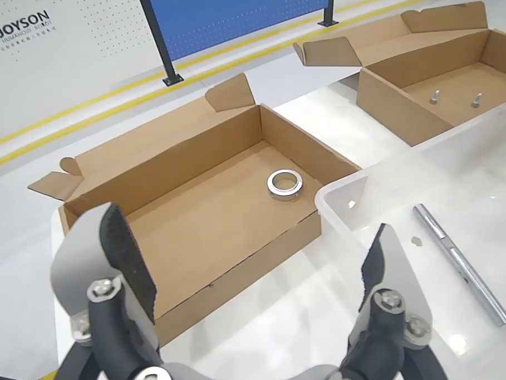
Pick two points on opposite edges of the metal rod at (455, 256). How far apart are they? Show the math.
Real size ≈ 15.0 cm
Edge pixels: (417, 204), (505, 324)
Apparent size = √((505 − 417)² + (324 − 204)²) = 149 px
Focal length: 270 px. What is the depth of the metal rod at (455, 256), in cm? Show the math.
Distance = focal length × real size / apparent size = 270 × 15.0 / 149 = 27.2 cm
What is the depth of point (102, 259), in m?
0.094
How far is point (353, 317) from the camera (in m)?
0.273
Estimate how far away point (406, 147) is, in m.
0.400
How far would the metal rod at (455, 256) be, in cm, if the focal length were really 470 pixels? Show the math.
Distance = focal length × real size / apparent size = 470 × 15.0 / 149 = 47.3 cm
